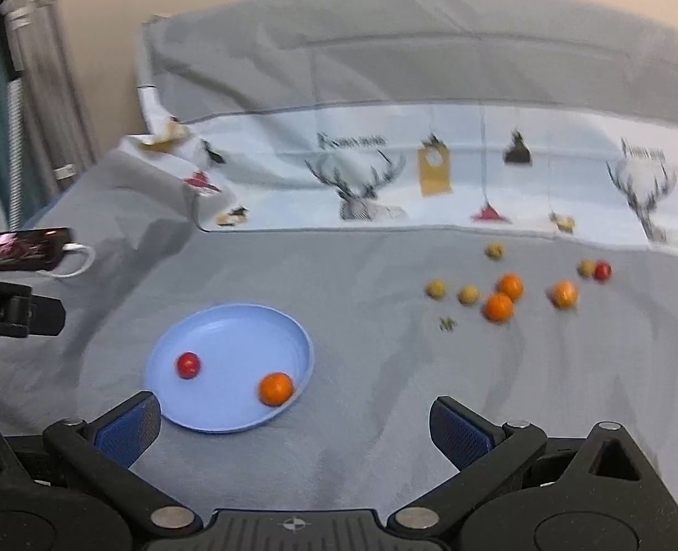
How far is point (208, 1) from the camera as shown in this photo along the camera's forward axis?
0.798 m

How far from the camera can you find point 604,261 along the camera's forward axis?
0.571 m

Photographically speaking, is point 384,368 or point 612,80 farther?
point 612,80

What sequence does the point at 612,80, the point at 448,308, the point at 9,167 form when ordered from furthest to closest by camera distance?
the point at 9,167 → the point at 612,80 → the point at 448,308

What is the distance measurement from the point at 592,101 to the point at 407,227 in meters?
0.463

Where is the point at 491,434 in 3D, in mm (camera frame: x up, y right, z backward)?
(-39, 39, -93)

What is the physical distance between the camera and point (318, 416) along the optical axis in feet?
1.368

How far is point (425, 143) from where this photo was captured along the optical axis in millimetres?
750

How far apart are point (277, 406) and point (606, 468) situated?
383 millimetres

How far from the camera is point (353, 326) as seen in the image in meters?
0.531

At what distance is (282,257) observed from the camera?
0.665 m

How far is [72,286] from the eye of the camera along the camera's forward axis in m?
0.424

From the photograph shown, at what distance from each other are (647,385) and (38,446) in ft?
1.862

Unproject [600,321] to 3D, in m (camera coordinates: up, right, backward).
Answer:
(-0.057, 0.370, -0.498)

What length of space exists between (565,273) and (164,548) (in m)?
0.665

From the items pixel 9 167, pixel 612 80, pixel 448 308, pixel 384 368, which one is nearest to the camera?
pixel 384 368

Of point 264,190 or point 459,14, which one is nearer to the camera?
point 459,14

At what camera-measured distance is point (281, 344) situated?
19.56 inches

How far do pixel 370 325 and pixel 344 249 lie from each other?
0.587ft

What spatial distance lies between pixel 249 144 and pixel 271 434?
57.5 cm

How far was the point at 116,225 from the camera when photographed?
20.67 inches

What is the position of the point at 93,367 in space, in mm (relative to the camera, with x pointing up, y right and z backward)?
(-114, -309, -450)

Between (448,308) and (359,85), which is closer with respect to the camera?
(448,308)
